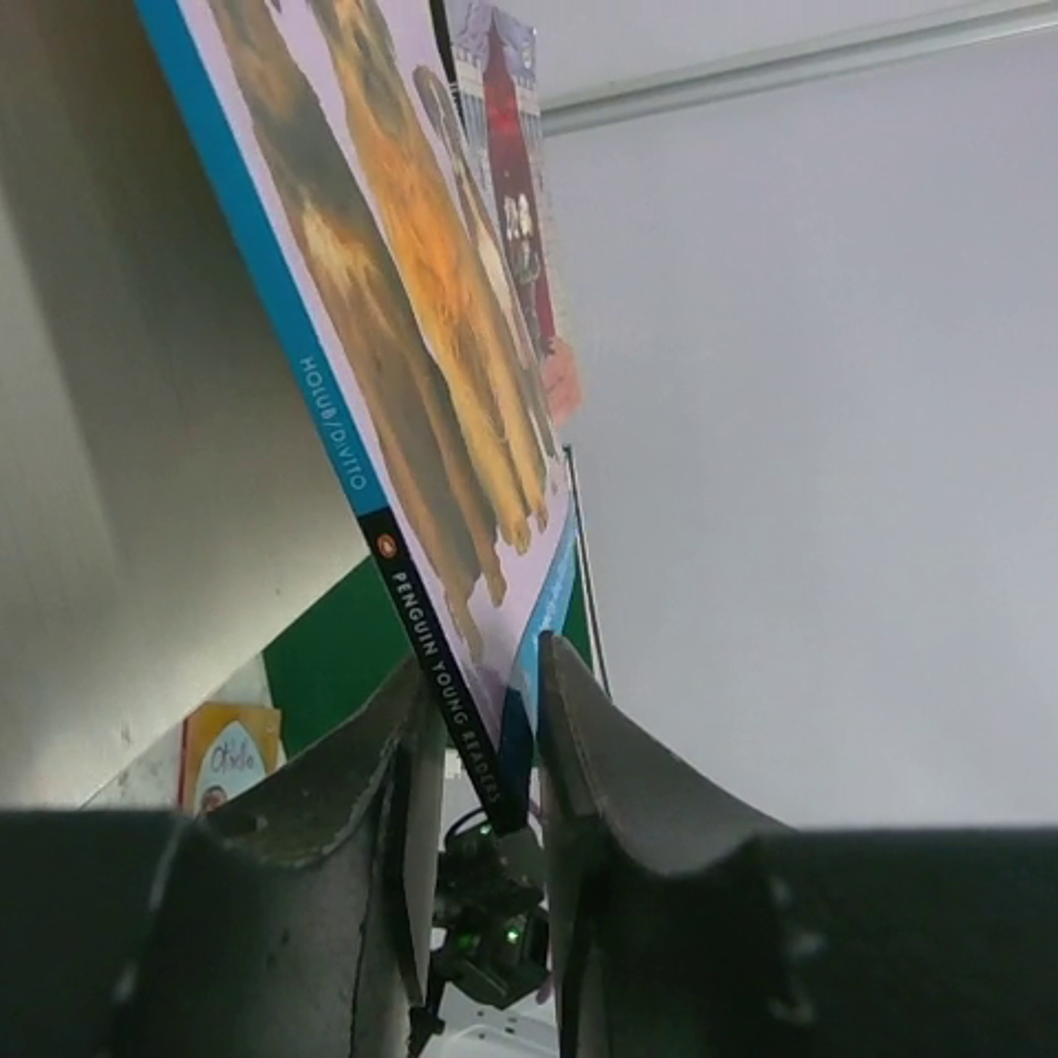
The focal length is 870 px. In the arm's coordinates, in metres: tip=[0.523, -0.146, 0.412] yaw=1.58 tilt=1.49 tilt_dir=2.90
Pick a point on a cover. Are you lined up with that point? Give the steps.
Cover: at (316, 100)
Spot straight below the gripper: (238, 665)
Gap right in the image ≈ -0.056 m, ignoring height (the point only appears right of the landing spot because of the viewpoint)
Gap up in the image ≈ 0.070 m
Image right, in the arm's axes = (cos(yaw), sin(yaw)) = (cos(1.58), sin(1.58)) = (-0.009, 1.000)
Image up, in the arm's axes = (-sin(yaw), cos(yaw)) = (-1.000, -0.009)
Move = gap right * image right + gap up * image up = -0.056 * (-0.009, 1.000) + 0.070 * (-1.000, -0.009) = (-0.069, -0.057) m
Target = tip + move = (0.523, -0.146) + (-0.069, -0.057) = (0.454, -0.203) m
Distance to move = sqrt((-0.069)^2 + (-0.057)^2) = 0.089 m
Lined up (within 0.02 m)? 0.089 >= 0.02, so no
